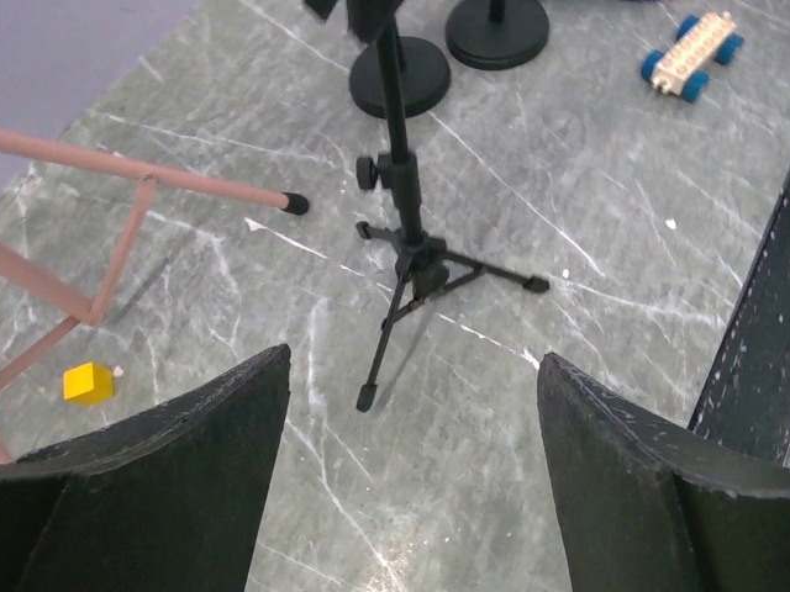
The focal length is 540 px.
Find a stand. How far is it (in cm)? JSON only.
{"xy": [495, 31], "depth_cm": 57.4}
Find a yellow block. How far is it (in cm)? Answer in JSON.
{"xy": [88, 379], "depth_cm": 43.3}
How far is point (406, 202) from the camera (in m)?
0.335
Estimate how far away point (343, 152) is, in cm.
54.2
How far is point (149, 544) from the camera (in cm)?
7.7
